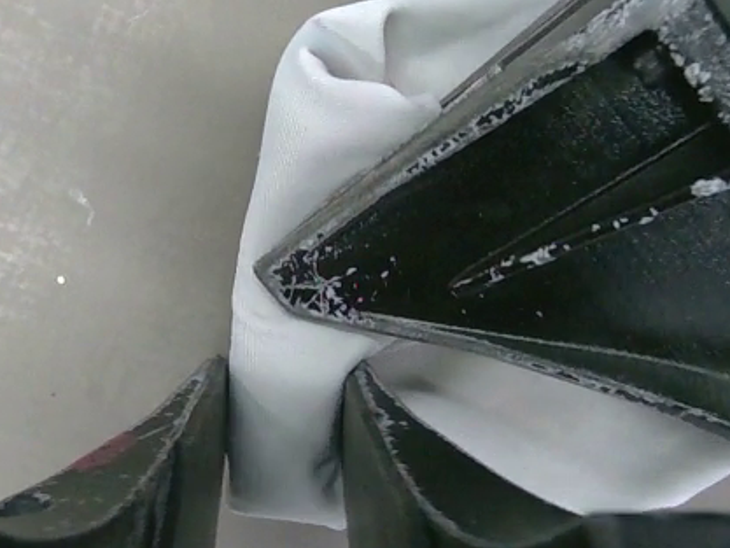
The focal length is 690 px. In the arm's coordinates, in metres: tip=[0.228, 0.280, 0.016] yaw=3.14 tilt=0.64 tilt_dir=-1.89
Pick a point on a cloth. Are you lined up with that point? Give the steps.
Cloth: pixel (366, 72)
Going straight down, the gripper lands at: (282, 372)
Offset right in the image ≈ 0.014 m
Offset up in the image ≈ 0.062 m
Image right, in the arm's axes = (cos(yaw), sin(yaw)) = (cos(3.14), sin(3.14)) = (-1.000, 0.002)
Image up, in the arm's axes = (-sin(yaw), cos(yaw)) = (-0.002, -1.000)
Move = offset right × image right + offset up × image up = 0.014 × (-1.000, 0.002) + 0.062 × (-0.002, -1.000) = (-0.014, -0.062) m
Target = tip + move = (0.228, 0.280) + (-0.014, -0.062) = (0.214, 0.218) m
Length of the move = √((-0.014)² + (-0.062)²) = 0.064 m
Lined up (within 0.02 m)? 0.064 ≥ 0.02, so no
